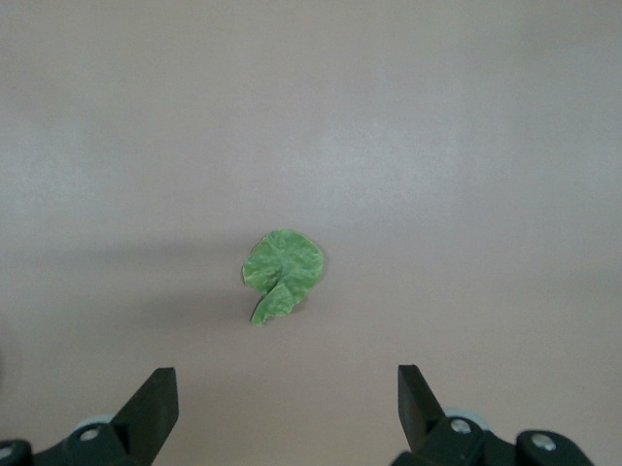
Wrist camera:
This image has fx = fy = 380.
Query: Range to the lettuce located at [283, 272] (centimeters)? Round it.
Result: Roughly 54 cm
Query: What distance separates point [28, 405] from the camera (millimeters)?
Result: Roughly 556 mm
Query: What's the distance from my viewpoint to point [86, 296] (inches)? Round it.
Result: Roughly 21 in
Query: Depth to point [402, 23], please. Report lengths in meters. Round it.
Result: Roughly 0.52 m
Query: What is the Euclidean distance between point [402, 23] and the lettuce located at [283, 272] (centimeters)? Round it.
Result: Roughly 39 cm
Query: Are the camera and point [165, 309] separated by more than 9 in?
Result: Yes
